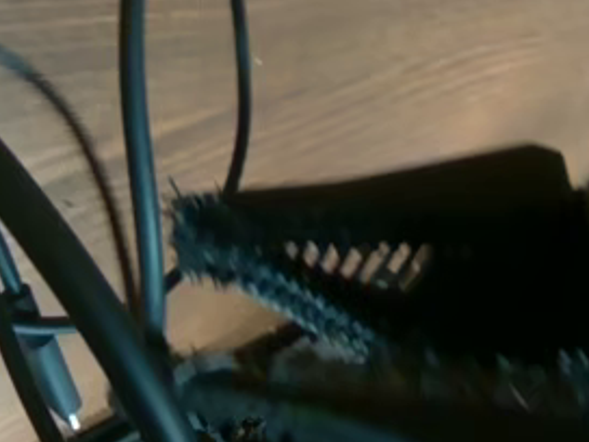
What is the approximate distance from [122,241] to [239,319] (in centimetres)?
15.0

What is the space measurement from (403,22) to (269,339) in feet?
0.79

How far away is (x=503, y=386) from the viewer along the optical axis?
10.9cm

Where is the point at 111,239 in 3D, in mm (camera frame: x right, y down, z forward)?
(-90, 9, 339)

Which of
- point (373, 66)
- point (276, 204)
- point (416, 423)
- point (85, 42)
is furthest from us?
point (373, 66)

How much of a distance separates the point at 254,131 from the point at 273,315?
17.5 cm

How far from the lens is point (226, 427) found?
0.12 meters

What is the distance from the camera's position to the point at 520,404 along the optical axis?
10.7 centimetres

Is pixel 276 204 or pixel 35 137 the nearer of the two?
pixel 276 204

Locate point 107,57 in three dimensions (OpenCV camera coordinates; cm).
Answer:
(-7.6, -6.6, 27.7)

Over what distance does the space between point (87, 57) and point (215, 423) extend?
7.45 inches

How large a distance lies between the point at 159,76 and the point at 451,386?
0.751ft

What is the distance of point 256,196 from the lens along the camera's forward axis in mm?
145

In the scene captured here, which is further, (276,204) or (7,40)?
(7,40)

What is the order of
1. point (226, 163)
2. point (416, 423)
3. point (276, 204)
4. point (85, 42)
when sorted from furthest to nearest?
1. point (226, 163)
2. point (85, 42)
3. point (276, 204)
4. point (416, 423)

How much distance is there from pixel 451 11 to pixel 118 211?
25.1 centimetres

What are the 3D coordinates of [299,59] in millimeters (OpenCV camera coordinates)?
(2, -84, 368)

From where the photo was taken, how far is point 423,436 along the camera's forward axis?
0.11m

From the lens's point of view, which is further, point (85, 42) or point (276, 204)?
point (85, 42)

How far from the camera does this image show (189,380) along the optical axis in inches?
4.87

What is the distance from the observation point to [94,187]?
0.31m

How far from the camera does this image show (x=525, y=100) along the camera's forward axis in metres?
0.62

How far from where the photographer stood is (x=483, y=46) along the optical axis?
508mm
